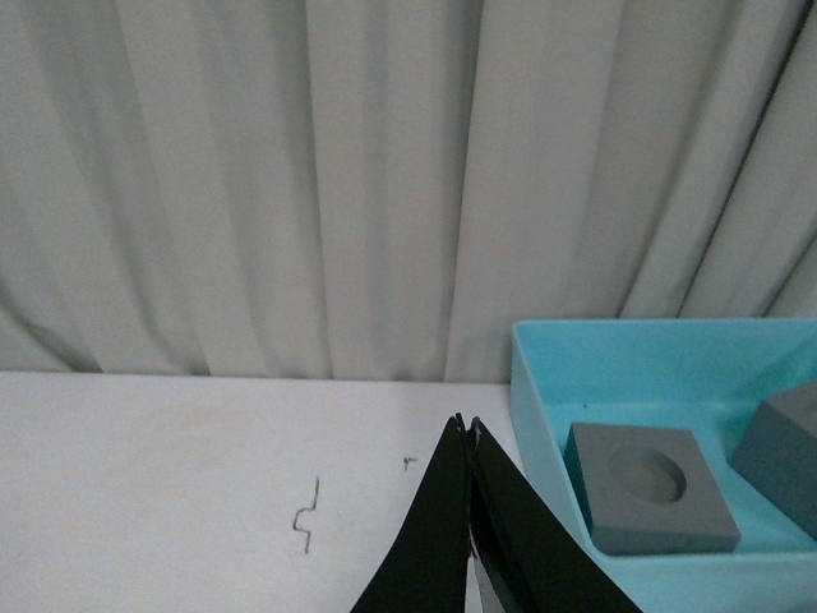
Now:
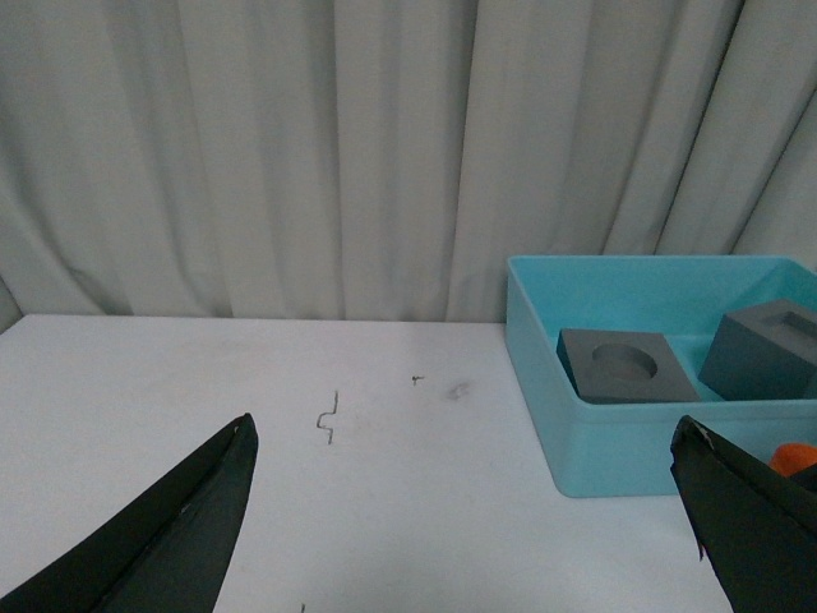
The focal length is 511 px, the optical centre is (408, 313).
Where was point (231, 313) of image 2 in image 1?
[208, 370]
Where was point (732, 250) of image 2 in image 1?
[769, 308]
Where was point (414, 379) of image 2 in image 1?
[405, 462]
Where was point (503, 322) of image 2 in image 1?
[508, 385]
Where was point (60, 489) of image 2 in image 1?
out of view
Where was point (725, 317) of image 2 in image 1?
[764, 403]
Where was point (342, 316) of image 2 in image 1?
[330, 374]
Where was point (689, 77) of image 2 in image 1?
[732, 127]
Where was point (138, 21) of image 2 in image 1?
[78, 64]
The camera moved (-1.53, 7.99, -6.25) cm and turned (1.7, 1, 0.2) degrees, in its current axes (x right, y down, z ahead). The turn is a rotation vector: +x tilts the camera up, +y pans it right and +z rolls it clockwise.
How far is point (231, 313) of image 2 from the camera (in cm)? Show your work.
Match in image 1: (208, 370)
Lens distortion: small
Corrected for the turn = (208, 370) rotated by (-1.7, -1, -0.2) degrees = (197, 387)
Shift in y = 387 - 313 = 74 px
Pixels from centre = 387 - 313 = 74 px
Depth = (focal length · move down - pixels from centre · move ahead) / shift = (511 · 7.99 - 74 · (-6.25)) / 74 = (4082.89 - (-462.5)) / 74 = 4545.39 / 74 = 61.4 cm
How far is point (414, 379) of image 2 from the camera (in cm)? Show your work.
Match in image 1: (405, 462)
Lens distortion: small
Corrected for the turn = (405, 462) rotated by (-1.7, -1, -0.2) degrees = (397, 479)
Shift in y = 479 - 379 = 100 px
Pixels from centre = 479 - 313 = 166 px
Depth = (focal length · move down - pixels from centre · move ahead) / shift = (511 · 7.99 - 166 · (-6.25)) / 100 = (4082.89 - (-1037.5)) / 100 = 5120.39 / 100 = 51.2 cm
